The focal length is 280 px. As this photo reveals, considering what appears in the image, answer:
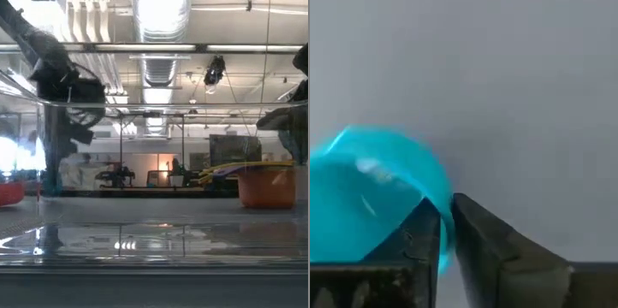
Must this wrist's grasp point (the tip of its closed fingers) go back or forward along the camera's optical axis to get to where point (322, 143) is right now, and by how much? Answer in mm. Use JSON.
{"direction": "forward", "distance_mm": 23}

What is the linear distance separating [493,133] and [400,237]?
0.071m

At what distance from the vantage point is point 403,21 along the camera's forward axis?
0.383 ft

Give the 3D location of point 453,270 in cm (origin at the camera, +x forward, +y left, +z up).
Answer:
(14.2, 0.6, -6.0)

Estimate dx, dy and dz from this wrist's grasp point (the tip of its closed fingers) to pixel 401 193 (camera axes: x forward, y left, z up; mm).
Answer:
(15, 22, 2)

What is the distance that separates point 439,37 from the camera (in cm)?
11.8

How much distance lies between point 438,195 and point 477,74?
0.185ft

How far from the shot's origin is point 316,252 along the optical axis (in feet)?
0.341

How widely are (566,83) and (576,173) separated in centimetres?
3.8

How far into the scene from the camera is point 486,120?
0.407 ft

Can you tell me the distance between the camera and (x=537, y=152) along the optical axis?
0.126 m

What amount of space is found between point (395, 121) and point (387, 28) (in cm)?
4.1

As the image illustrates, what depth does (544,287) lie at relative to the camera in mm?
43

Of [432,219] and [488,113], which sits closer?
[432,219]

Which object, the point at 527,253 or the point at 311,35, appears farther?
the point at 311,35

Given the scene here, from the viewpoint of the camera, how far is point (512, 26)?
0.115 m

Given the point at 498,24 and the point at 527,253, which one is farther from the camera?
the point at 498,24

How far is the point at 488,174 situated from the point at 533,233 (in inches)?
1.38

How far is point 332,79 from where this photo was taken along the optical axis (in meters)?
0.125

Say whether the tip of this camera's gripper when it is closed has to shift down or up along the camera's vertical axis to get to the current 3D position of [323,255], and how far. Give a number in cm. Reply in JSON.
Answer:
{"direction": "down", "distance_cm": 2.1}

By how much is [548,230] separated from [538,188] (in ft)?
0.068

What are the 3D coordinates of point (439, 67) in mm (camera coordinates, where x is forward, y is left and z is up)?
(120, 11, 37)

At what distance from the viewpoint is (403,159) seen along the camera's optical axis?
0.094 meters

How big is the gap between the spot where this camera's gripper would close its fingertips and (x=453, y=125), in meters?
0.036

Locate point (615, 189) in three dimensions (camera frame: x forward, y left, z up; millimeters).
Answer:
(127, -63, -15)
